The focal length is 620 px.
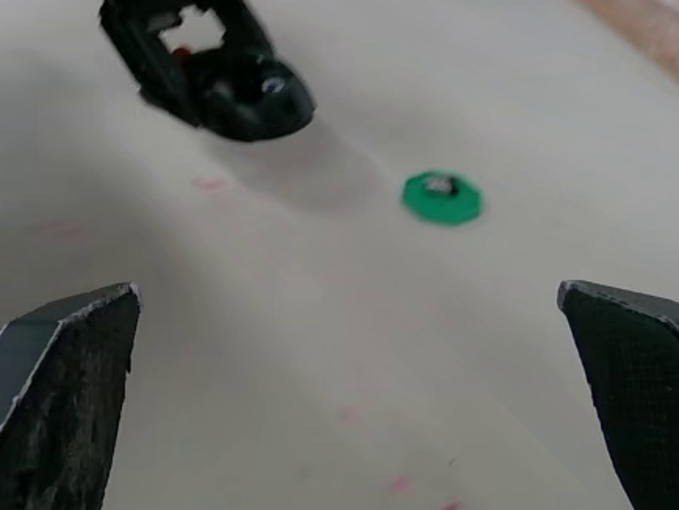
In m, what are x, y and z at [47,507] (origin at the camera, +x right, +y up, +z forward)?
(-0.031, -0.027, 0.063)

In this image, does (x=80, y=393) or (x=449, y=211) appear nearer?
(x=80, y=393)

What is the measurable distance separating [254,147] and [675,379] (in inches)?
13.53

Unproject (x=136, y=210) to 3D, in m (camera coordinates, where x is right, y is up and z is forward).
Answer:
(-0.116, 0.026, 0.344)

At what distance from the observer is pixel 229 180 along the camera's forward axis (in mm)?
368

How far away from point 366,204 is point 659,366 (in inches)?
11.28

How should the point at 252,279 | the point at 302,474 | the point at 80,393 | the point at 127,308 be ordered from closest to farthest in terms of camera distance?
the point at 80,393 → the point at 127,308 → the point at 302,474 → the point at 252,279

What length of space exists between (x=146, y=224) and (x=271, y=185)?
0.078m

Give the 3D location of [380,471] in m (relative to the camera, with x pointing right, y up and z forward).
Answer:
(0.016, -0.084, 0.241)

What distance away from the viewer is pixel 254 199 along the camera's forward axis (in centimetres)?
35.6

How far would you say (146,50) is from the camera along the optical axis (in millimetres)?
330

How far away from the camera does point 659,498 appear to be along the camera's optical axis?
0.078m

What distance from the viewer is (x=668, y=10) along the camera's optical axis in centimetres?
60.0

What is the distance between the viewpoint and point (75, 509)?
0.069 m

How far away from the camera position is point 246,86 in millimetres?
350

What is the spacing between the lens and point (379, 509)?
23.0 centimetres

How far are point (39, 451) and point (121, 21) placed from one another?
1.022 ft

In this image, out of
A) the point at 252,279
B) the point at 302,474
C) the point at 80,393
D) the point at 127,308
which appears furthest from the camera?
the point at 252,279

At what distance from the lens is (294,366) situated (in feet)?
0.889

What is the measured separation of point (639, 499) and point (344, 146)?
1.109 feet

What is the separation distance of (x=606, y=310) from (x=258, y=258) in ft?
0.798

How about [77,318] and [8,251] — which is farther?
[8,251]
